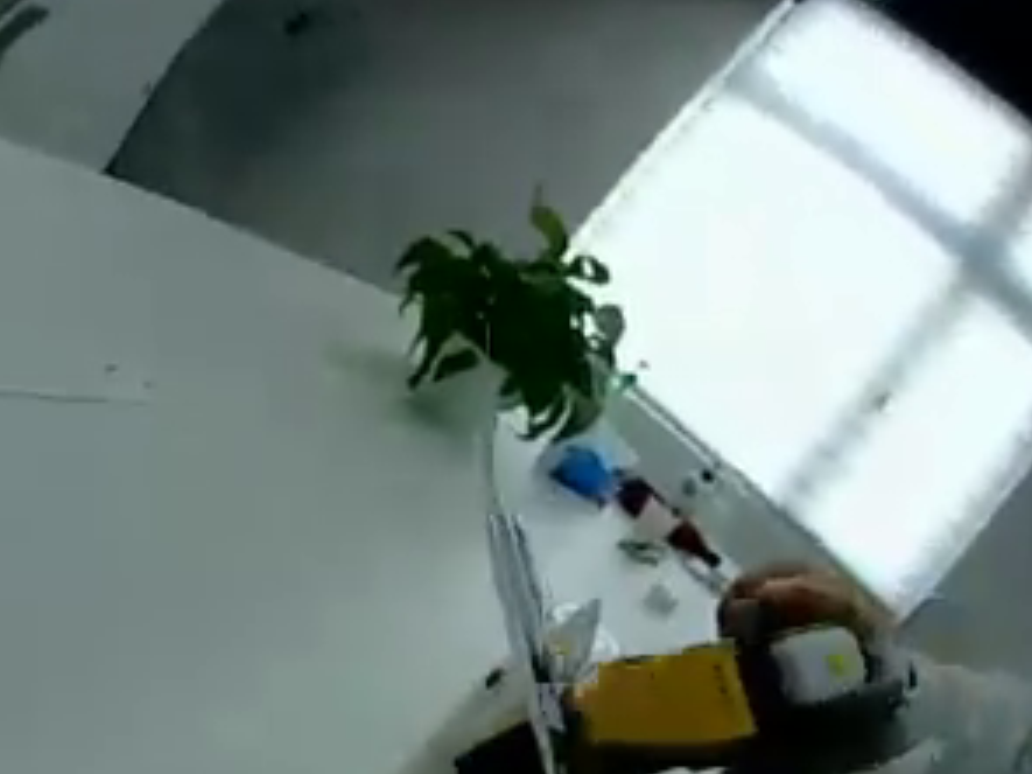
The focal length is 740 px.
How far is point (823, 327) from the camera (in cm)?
242.4
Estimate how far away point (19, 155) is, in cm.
69.5
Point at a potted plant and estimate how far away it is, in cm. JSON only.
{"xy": [529, 313], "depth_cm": 104.0}
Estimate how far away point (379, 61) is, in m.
2.76
